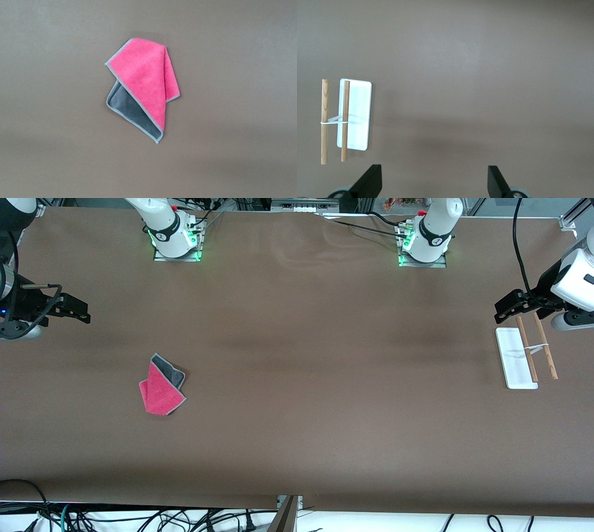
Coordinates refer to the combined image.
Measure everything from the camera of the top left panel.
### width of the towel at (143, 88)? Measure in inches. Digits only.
6.4

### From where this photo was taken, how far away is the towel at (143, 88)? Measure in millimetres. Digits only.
542

